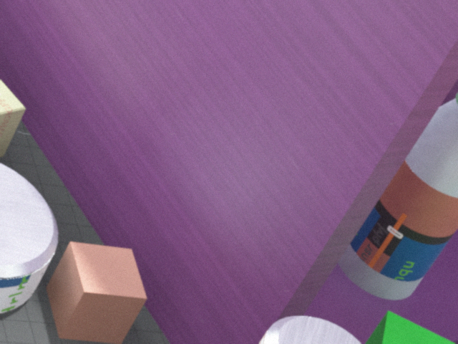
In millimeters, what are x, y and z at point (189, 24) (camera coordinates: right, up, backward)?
(-19, 72, -843)

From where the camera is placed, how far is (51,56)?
93.2 cm

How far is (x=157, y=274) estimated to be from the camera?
0.88 meters

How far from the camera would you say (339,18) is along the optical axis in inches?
30.12

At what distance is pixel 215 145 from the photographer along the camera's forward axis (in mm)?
835

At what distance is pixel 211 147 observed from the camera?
0.84 meters

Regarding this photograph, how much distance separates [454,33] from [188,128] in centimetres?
17.9

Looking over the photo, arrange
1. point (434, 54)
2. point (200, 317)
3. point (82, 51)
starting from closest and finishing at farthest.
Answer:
point (434, 54) → point (200, 317) → point (82, 51)

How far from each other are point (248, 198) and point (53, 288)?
11.3cm

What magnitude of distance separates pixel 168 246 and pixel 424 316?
0.17 m

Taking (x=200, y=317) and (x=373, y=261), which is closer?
(x=200, y=317)

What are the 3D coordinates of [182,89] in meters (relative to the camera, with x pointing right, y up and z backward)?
(-0.023, 0.040, -0.851)

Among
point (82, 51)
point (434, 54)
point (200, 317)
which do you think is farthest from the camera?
point (82, 51)

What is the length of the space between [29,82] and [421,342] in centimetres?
26.1

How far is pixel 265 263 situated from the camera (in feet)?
2.68

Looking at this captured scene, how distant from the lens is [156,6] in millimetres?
861

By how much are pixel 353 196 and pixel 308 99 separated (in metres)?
0.05

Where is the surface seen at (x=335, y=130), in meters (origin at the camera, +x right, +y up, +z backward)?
(0.047, 0.018, -0.773)

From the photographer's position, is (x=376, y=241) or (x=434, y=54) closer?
(x=434, y=54)

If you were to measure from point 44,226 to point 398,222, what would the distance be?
7.71 inches

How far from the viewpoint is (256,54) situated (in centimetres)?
80.8

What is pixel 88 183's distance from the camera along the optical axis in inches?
36.06
